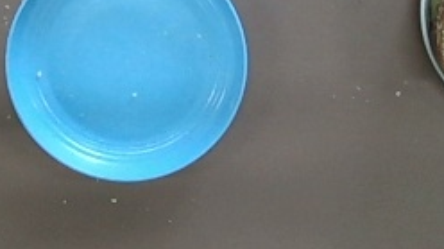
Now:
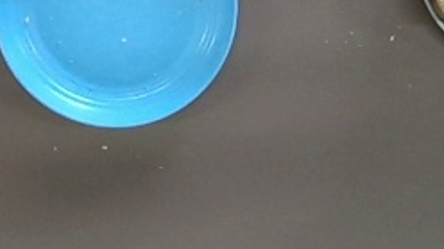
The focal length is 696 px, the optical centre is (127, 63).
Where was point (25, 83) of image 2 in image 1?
[37, 136]
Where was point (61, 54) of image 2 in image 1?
[73, 108]
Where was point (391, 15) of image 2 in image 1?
[397, 71]
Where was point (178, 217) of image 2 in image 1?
out of view
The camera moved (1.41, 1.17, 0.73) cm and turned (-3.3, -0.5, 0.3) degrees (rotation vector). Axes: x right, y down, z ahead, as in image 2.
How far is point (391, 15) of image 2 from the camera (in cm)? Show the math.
Match in image 1: (397, 71)
Lens distortion: small
With the camera's turn undone = (397, 71) rotated by (3.3, 0.5, -0.3) degrees = (404, 29)
Parallax in y = 29 − 15 = 14 px
Pixels from centre = 29 − 63 = -34 px
Depth = (focal length × move down − pixels from centre × move ahead) ÷ parallax = (696 × 1.17 − (-34) × 0.73) ÷ 14 = (814.32 − (-24.82)) ÷ 14 = 839.14 ÷ 14 = 59.9 cm
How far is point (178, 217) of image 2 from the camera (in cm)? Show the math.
Match in image 1: out of view, so can't triangulate
Depth ≈ 63.0 cm
